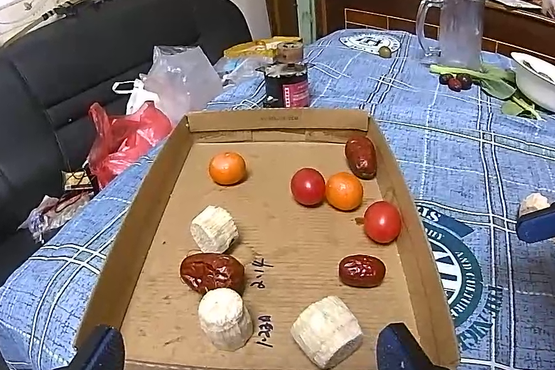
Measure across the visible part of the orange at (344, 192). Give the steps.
True span ≈ 3.2 cm
Opposite edges: (344, 171), (344, 210)
Apparent span = 210 − 171 = 39 px
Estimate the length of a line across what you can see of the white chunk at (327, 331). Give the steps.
True span ≈ 3.3 cm
Opposite edges: (303, 350), (352, 313)
Apparent span = √((352 − 303)² + (350 − 313)²) = 61 px
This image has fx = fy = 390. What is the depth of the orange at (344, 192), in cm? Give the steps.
Distance from the camera = focal length × true span / apparent span = 390 × 3.2 / 39 = 32.0 cm
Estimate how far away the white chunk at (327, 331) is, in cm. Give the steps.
Distance from the camera = focal length × true span / apparent span = 390 × 3.3 / 61 = 21.1 cm
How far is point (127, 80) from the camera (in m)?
1.095
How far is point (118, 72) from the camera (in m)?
1.092
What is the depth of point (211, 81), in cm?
91.6
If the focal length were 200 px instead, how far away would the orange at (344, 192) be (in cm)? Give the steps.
Distance from the camera = focal length × true span / apparent span = 200 × 3.2 / 39 = 16.4 cm
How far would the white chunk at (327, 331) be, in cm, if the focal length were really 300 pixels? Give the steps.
Distance from the camera = focal length × true span / apparent span = 300 × 3.3 / 61 = 16.2 cm
